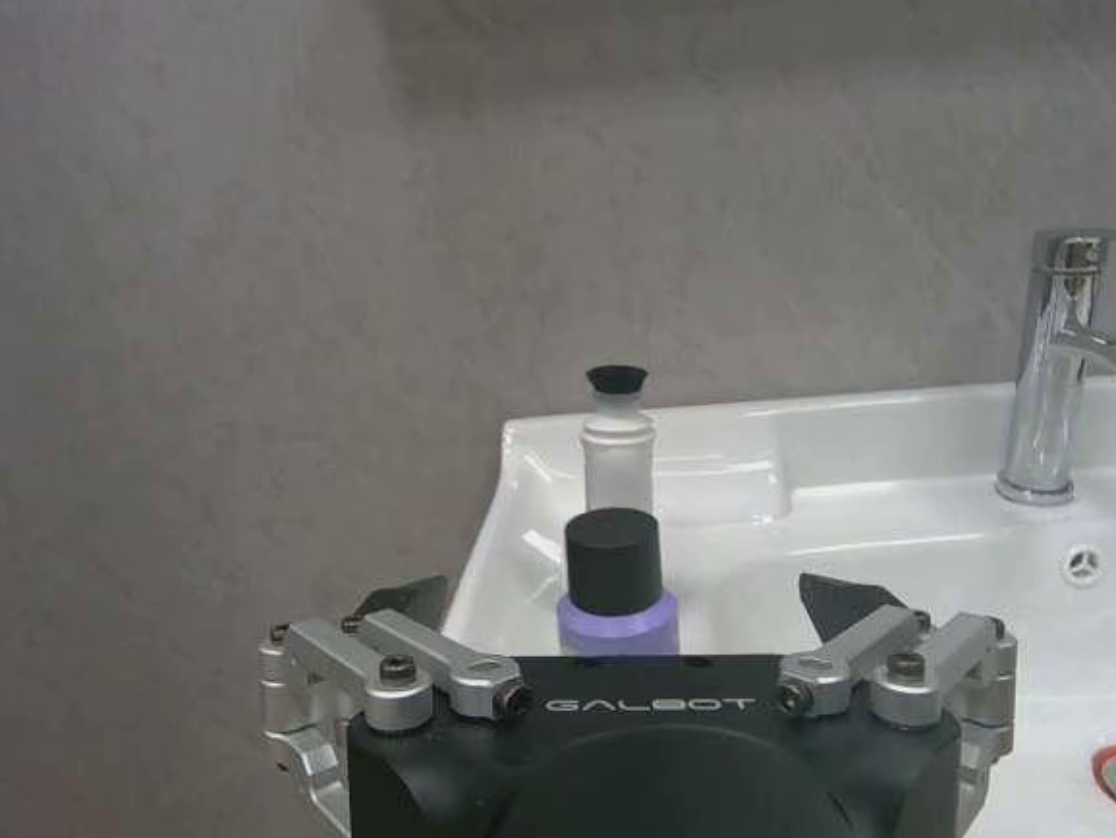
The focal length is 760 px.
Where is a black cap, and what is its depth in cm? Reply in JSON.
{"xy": [614, 377], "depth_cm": 38.7}
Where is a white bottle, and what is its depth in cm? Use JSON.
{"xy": [618, 435], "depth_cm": 38.2}
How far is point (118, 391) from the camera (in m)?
0.62
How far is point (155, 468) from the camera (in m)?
0.64
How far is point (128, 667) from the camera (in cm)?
69.2
